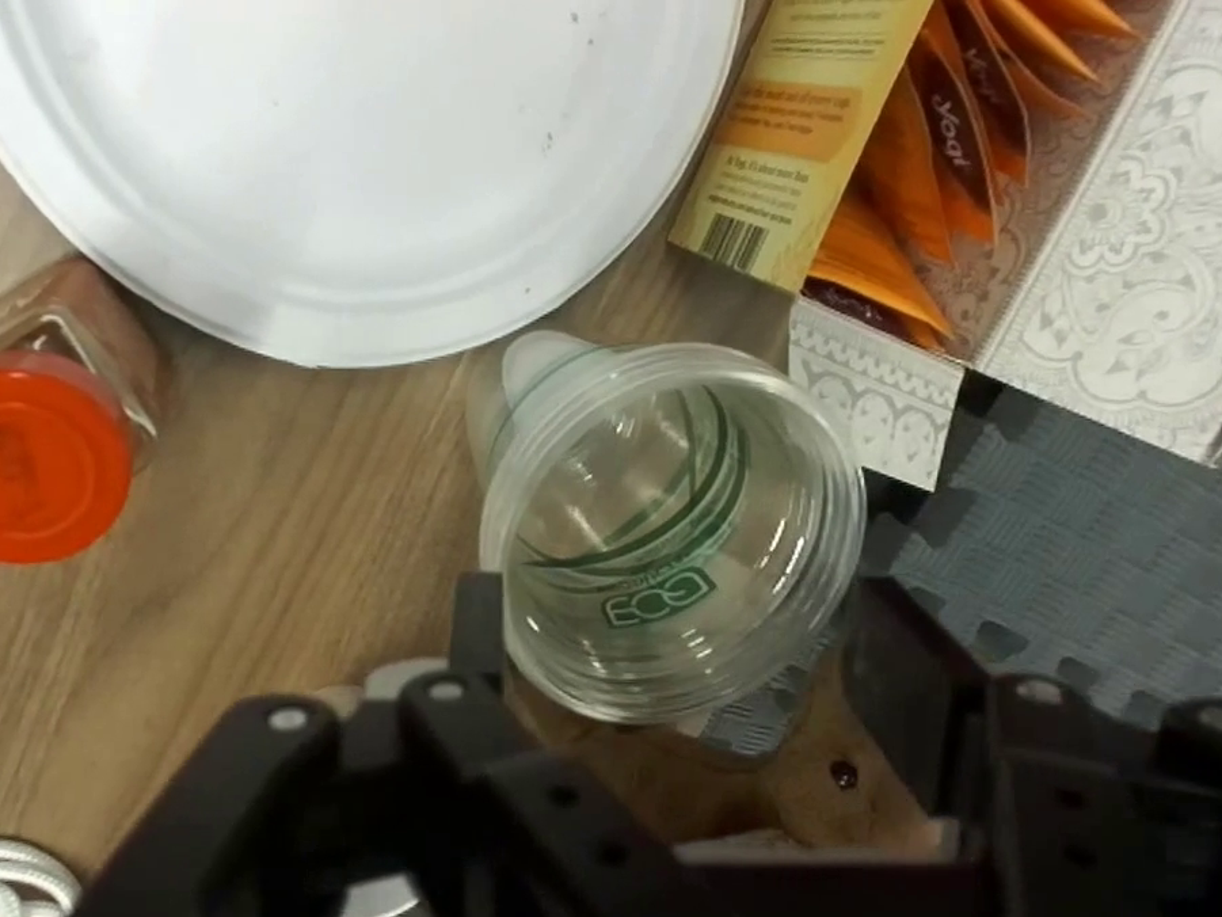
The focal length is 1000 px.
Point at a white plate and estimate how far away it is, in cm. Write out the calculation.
Location: (351, 174)
Endpoints: (19, 183), (676, 183)
Size in pixels = 676 - 19 = 657 px
True size ≈ 18.7 cm
Distance = focal length · true size / size in pixels = 1000 · 18.7 / 657 = 28.5 cm
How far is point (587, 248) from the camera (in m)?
0.312
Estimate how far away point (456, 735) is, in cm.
11.3
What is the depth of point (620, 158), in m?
0.308
